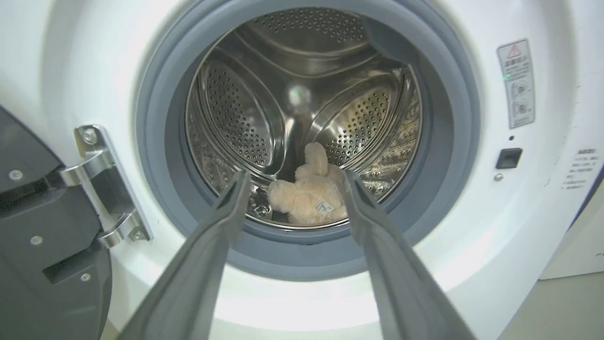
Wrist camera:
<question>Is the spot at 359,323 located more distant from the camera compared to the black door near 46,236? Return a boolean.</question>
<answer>true</answer>
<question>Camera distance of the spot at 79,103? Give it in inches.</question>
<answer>about 7.9 in</answer>
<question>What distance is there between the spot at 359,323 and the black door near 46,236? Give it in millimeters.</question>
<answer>about 370 mm</answer>
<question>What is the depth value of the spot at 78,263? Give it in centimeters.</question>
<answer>about 21.0 cm</answer>
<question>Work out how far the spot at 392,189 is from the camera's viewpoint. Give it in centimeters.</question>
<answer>about 33.0 cm</answer>
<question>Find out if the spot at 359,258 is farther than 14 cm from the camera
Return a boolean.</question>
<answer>true</answer>
